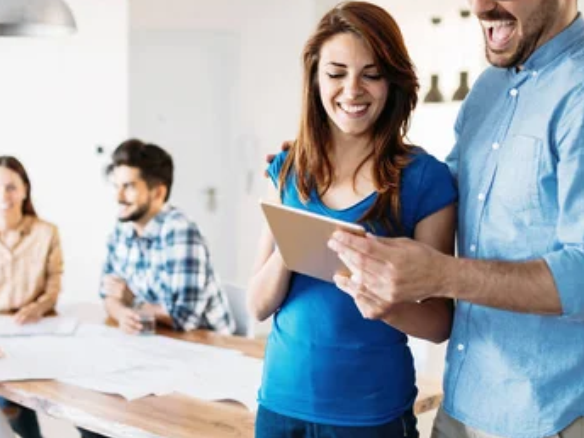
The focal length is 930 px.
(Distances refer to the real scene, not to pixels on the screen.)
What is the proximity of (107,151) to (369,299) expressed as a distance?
4.01 metres

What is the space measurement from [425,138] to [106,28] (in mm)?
2016

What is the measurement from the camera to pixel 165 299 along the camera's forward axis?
3.21 metres

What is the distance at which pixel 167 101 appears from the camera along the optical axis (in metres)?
6.51

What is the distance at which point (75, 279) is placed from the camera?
204 inches

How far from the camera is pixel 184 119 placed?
6560 millimetres

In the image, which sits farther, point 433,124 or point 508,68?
point 433,124

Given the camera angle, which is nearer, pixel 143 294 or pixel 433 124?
pixel 143 294

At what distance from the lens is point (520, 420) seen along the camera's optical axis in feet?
4.86

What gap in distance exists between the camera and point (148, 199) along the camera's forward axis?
3.29m

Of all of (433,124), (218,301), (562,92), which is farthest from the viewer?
(433,124)

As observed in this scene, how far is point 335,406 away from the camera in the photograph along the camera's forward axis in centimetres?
160

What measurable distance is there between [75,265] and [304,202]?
376 centimetres

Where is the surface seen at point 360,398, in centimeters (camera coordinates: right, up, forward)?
(12, -31, 160)

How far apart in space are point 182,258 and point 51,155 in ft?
7.29

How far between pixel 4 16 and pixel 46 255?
1.06m

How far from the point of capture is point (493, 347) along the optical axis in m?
1.53

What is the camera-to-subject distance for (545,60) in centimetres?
152

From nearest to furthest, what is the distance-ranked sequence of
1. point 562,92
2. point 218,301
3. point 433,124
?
point 562,92, point 218,301, point 433,124

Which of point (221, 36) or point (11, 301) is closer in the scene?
point (11, 301)

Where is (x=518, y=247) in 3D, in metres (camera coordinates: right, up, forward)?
(0.36, -0.04, 1.48)

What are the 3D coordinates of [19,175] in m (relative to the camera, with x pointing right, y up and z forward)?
(-1.02, 0.16, 3.46)

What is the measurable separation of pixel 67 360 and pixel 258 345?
62 cm
